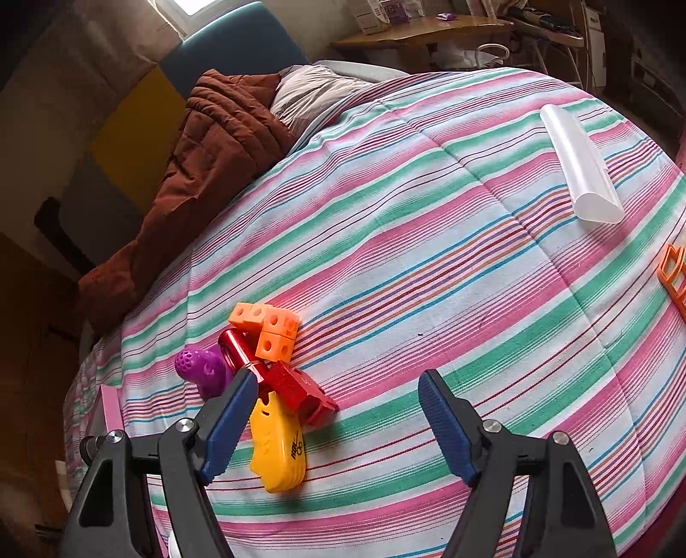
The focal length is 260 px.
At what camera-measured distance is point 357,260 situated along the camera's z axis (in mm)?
200

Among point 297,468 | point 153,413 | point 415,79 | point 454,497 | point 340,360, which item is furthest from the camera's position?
point 415,79

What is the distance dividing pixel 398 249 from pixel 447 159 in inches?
4.45

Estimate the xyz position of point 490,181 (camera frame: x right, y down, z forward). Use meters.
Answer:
(0.130, -0.100, 0.180)

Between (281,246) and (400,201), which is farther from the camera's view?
(281,246)

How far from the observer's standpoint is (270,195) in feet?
0.940

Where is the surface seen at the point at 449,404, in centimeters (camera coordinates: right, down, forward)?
(4.1, 3.8, 8.4)

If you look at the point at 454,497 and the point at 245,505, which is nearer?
the point at 454,497

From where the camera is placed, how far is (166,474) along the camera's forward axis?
48 mm

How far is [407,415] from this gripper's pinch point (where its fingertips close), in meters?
0.053

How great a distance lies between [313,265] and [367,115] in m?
0.236

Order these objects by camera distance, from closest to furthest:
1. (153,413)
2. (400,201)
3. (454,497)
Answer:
(454,497) < (400,201) < (153,413)

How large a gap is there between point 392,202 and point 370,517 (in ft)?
0.774

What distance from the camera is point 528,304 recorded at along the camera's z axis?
135 millimetres

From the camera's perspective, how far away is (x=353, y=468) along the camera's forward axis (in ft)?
0.459

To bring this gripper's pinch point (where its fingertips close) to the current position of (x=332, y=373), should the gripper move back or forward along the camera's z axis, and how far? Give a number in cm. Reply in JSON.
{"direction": "forward", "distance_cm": 4.6}

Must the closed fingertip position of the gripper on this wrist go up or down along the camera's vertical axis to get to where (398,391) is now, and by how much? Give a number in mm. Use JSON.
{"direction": "down", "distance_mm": 19}

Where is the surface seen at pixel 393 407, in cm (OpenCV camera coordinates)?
(3.4, 6.5, 14.8)

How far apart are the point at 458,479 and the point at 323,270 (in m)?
0.181

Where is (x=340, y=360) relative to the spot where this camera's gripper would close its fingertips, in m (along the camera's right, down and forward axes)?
(0.001, 0.005, 0.047)

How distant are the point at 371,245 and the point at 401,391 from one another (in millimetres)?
111

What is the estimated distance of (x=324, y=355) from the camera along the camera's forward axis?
183 millimetres

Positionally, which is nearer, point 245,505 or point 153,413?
point 245,505

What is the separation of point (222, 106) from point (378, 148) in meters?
0.290

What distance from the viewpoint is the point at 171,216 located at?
0.300 metres

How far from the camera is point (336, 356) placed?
179 millimetres

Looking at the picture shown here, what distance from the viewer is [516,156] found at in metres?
0.178
